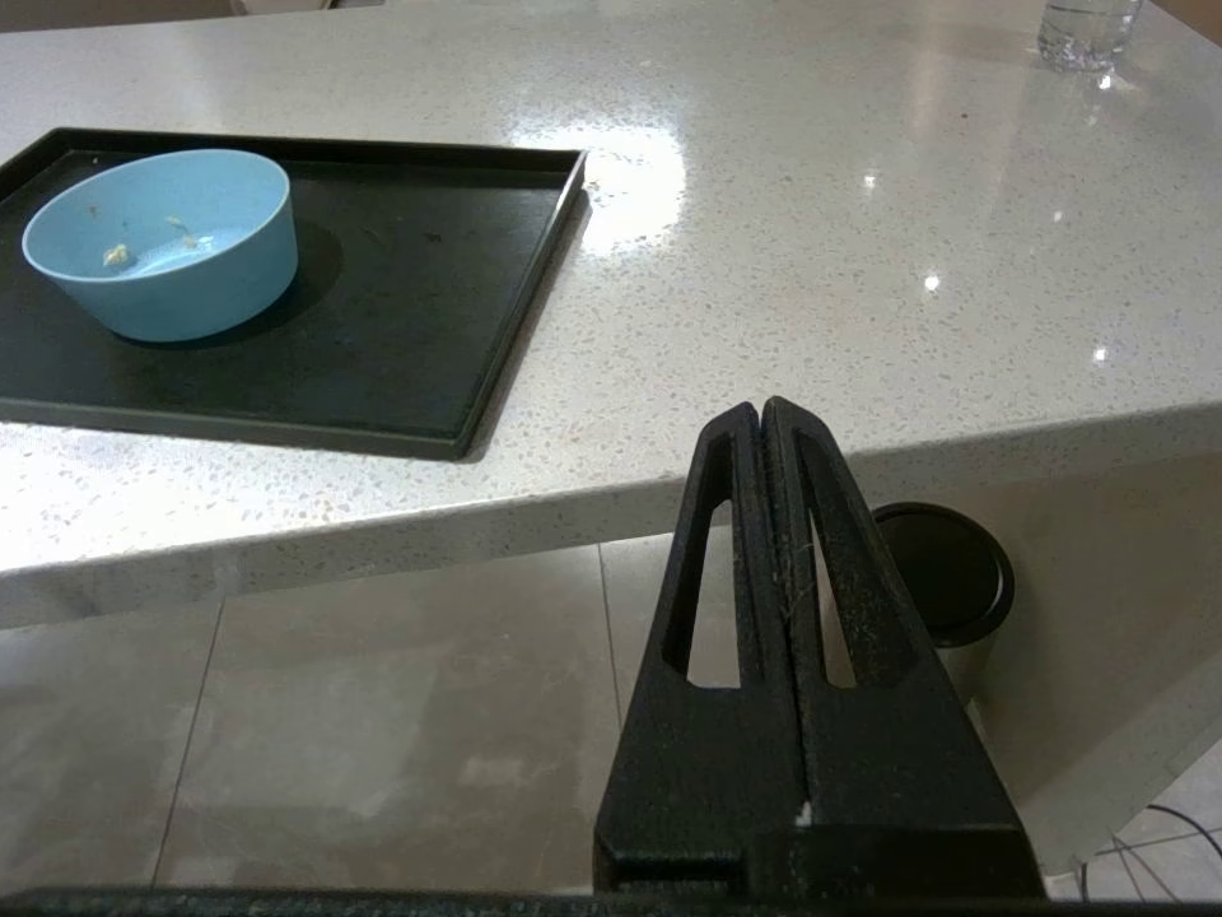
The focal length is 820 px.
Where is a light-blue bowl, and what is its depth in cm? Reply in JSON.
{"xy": [192, 208], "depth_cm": 45.7}
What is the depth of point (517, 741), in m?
1.165
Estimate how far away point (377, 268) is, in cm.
45.1
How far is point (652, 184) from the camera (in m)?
0.514
